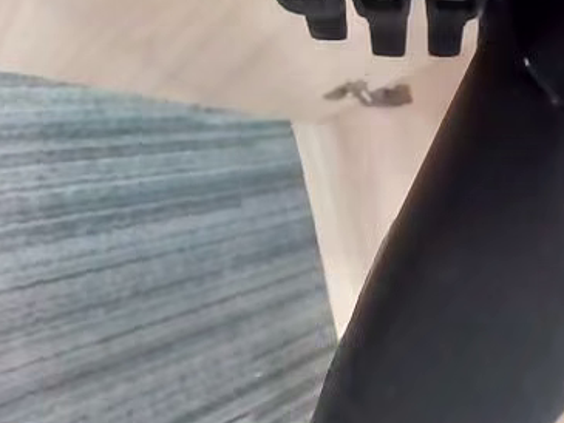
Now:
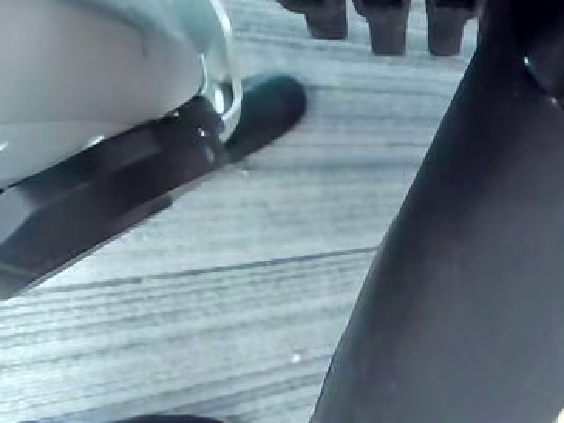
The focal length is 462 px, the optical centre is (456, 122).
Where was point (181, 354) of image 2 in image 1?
out of view
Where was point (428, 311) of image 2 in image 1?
moved
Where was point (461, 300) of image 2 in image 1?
moved
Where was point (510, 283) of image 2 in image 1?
moved
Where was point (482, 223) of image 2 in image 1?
moved
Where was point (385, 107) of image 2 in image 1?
[87, 294]
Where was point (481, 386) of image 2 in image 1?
moved
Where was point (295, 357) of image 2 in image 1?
out of view
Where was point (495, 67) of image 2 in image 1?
on the gripper
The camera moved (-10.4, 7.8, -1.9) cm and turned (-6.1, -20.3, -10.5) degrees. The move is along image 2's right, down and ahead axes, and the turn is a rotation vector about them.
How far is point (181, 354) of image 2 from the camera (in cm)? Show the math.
In image 1: out of view, so can't triangulate
Estimated depth: about 43.7 cm
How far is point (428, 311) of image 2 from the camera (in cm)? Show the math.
In image 1: it moved, so can't triangulate
Estimated depth: about 6.2 cm
